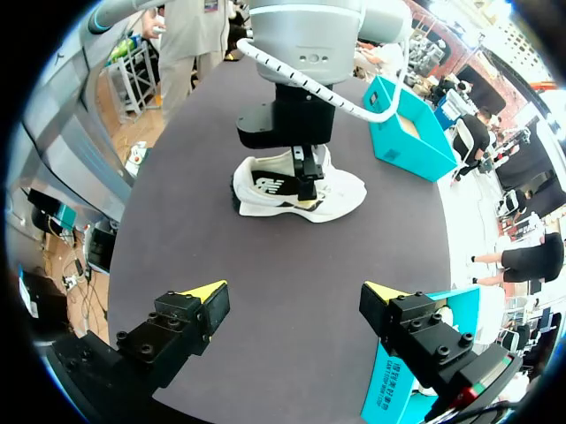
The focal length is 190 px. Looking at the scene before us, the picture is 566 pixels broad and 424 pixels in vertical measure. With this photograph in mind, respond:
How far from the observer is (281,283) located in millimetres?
345

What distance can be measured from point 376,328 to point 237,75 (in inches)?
31.72

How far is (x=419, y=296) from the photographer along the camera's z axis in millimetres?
72

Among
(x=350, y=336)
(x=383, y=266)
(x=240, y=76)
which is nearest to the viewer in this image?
(x=350, y=336)

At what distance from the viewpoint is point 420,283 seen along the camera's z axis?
417 millimetres

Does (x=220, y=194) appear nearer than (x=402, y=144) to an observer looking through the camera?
Yes

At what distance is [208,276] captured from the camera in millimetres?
317

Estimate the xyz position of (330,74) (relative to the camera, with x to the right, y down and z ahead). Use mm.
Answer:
(29, -121, 122)

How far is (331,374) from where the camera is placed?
294 mm

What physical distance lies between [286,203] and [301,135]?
0.518 feet

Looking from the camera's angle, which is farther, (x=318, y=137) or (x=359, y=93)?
(x=359, y=93)

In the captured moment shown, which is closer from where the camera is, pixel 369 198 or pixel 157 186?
pixel 157 186

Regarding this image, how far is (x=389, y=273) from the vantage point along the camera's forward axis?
0.405 meters

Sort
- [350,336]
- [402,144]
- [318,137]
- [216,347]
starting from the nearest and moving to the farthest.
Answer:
1. [318,137]
2. [216,347]
3. [350,336]
4. [402,144]

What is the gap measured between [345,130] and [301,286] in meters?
0.479

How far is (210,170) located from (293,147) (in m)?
0.258

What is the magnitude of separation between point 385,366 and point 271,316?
289 mm

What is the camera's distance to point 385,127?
477 millimetres

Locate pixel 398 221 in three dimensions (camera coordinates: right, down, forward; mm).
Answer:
(285, 11, 463)

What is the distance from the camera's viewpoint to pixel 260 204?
1.103 ft

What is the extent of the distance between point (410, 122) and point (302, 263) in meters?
0.832

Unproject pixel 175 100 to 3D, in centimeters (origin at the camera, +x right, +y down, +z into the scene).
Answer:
(-69.3, -67.5, 74.7)

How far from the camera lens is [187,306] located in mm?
64
